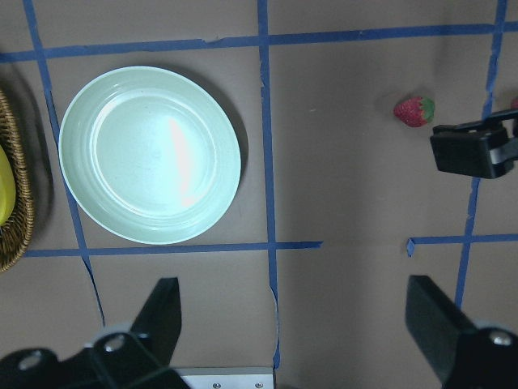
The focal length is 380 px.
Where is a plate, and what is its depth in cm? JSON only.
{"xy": [150, 158], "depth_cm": 43.0}
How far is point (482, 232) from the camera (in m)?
0.460
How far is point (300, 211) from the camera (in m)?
0.456
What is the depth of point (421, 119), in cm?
38.3
